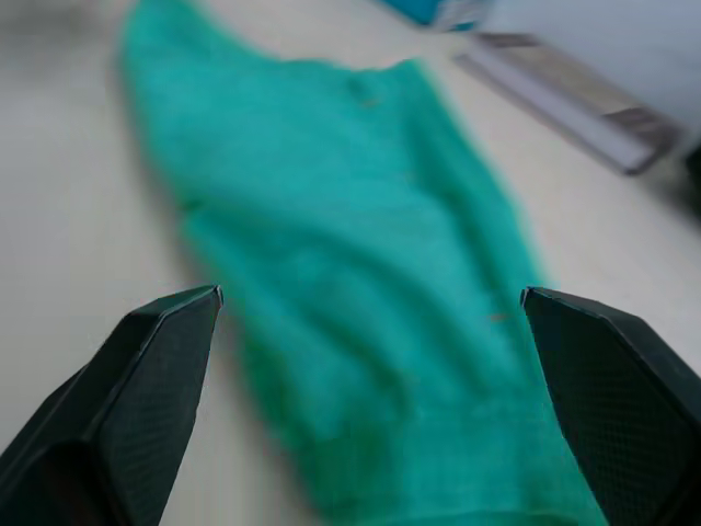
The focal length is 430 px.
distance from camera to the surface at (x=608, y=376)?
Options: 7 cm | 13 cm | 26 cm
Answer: 7 cm
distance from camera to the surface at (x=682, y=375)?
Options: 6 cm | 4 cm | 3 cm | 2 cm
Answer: 6 cm
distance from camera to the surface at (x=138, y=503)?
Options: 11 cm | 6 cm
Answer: 6 cm
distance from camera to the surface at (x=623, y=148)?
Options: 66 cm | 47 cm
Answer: 47 cm
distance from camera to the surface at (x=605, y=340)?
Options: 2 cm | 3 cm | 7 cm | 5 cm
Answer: 7 cm
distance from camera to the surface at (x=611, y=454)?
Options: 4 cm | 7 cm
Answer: 7 cm
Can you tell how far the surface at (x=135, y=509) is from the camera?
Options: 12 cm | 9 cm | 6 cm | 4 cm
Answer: 6 cm
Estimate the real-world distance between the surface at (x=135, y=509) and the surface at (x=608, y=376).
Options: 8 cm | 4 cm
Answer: 8 cm
